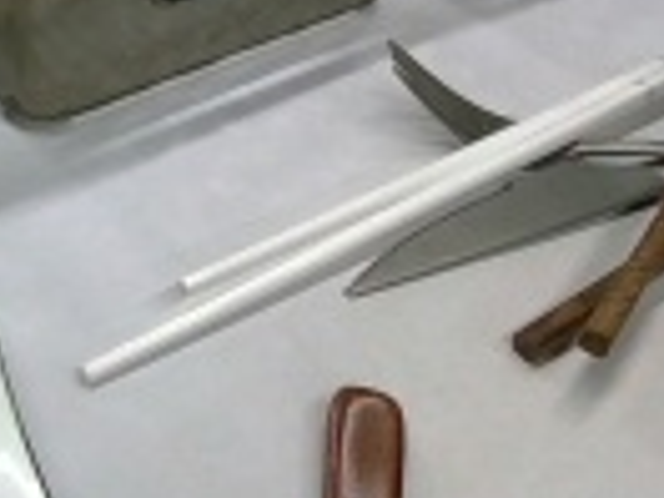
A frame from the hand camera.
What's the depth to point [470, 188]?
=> Approximately 12.2 inches.
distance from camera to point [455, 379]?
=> 10.1 inches from the camera.
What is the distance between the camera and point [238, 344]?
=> Somewhere near 9.8 inches.
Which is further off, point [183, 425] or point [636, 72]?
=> Point [636, 72] is further.
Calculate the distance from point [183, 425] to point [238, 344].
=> That's roughly 1.0 inches.
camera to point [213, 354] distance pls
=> Estimated at 9.6 inches.
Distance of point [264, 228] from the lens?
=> Maybe 11.0 inches.
